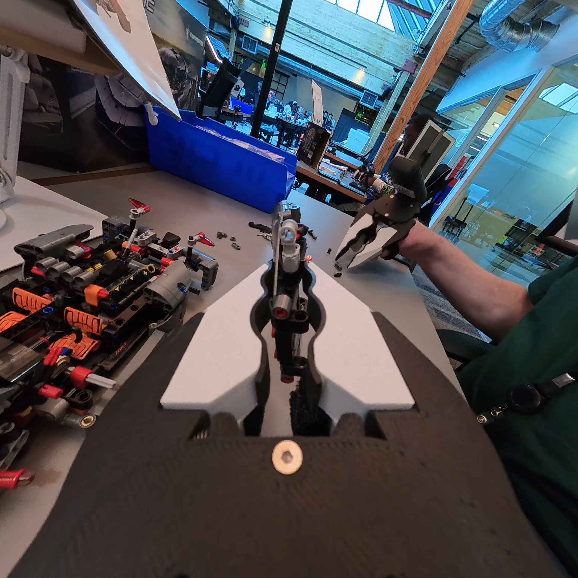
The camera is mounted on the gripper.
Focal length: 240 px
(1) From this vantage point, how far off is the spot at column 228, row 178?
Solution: 49.1 centimeters.
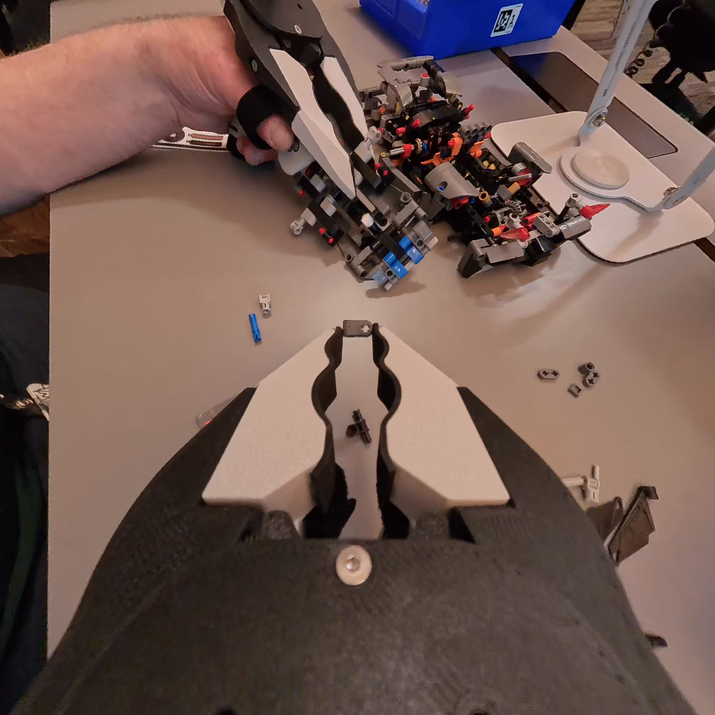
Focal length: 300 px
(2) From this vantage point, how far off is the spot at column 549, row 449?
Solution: 21.1 centimeters.
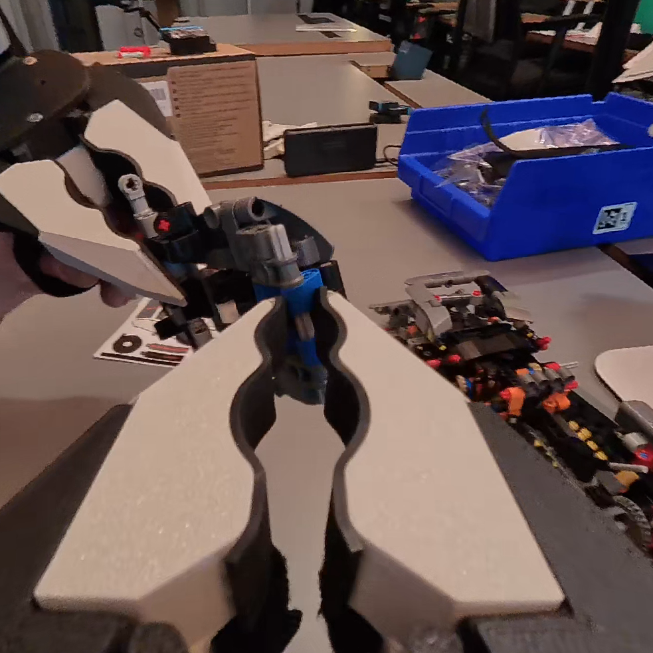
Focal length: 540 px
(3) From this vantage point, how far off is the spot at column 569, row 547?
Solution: 7.1 centimeters.
